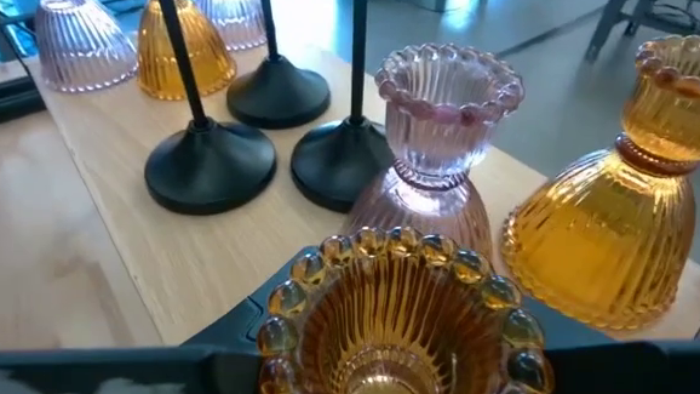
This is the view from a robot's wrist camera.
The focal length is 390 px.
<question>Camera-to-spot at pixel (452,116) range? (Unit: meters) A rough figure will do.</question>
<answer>0.1</answer>
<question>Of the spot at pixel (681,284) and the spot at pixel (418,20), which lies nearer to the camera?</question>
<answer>spot at pixel (681,284)</answer>
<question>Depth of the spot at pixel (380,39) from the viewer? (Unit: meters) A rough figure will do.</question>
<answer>2.7</answer>
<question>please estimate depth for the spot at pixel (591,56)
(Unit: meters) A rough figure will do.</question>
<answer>2.5</answer>
